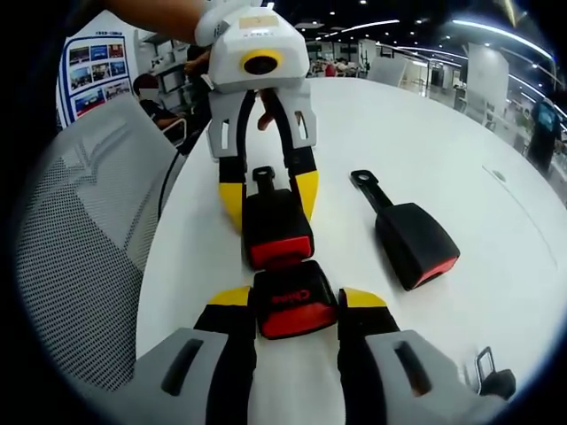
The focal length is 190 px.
Input: Let me know the depth of pixel (379,170). I need it in cm. Tell me briefly.
Output: Close to 23.5 cm.
Input: Is pixel (304,237) nearer than 30 cm to the camera or not?
Output: yes
Input: Depth check: which is nearer the camera, pixel (227,109) or pixel (370,189)? Tell me briefly.
Output: It's pixel (227,109).
Input: How far do you reckon pixel (227,109) is from pixel (370,189) (cm)? Tell me briefly.
Output: Roughly 17.0 cm.
